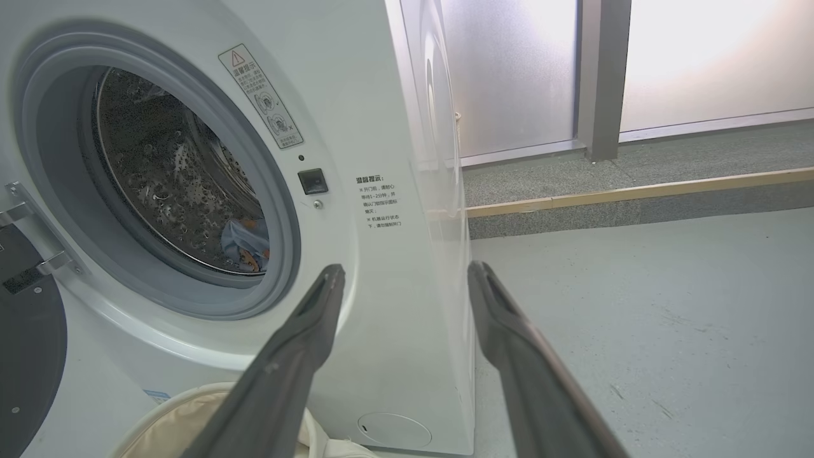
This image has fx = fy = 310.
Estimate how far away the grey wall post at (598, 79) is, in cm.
99.2
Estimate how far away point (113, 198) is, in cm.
41.6
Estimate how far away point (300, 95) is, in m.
0.23
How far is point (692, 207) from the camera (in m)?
0.86
